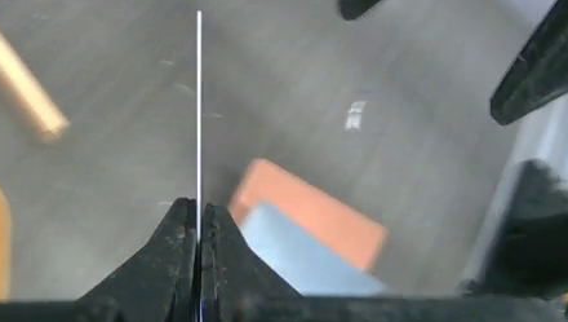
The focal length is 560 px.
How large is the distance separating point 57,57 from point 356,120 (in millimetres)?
242

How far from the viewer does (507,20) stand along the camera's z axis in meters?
0.633

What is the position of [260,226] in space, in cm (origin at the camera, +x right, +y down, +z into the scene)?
(-1.6, 4.0, 34.1)

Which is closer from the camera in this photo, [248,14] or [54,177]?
[54,177]

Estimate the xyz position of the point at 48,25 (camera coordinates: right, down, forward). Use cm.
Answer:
(-15.9, -9.2, 35.6)

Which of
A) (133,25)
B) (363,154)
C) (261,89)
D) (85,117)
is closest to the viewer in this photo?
(85,117)

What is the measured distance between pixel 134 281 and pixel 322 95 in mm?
383

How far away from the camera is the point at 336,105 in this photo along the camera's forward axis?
465 millimetres

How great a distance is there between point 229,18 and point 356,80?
123mm

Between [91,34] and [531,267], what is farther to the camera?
[531,267]

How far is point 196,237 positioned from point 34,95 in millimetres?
245

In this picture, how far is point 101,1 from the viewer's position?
0.382m

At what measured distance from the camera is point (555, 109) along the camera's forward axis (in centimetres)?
61.9

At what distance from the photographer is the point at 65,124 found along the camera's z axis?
34.0 cm

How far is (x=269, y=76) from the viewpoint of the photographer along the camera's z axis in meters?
0.439

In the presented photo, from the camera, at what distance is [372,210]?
448 mm

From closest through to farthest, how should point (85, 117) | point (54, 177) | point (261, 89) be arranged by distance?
point (54, 177), point (85, 117), point (261, 89)

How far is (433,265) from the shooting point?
460 millimetres

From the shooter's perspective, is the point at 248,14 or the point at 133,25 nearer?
the point at 133,25

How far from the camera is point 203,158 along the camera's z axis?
0.385 meters

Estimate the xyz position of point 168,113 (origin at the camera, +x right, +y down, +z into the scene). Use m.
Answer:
(-0.081, -0.033, 0.382)

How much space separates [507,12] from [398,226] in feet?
1.050

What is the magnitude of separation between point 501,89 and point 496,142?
1.185ft
